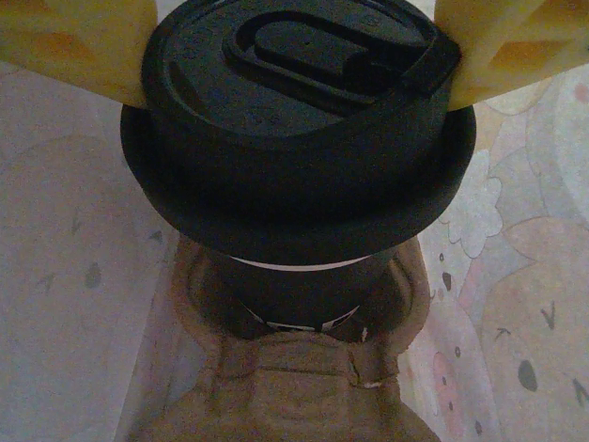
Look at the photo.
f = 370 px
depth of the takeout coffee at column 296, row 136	6 cm.
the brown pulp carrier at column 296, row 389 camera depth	13 cm.
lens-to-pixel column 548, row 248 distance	21 cm.
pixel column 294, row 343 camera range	14 cm.
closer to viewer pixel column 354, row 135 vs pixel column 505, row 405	Pixel column 354, row 135.
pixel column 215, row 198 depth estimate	8 cm.
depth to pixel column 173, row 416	13 cm.
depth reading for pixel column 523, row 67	7 cm.
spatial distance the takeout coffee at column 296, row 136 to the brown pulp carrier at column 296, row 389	10 cm.
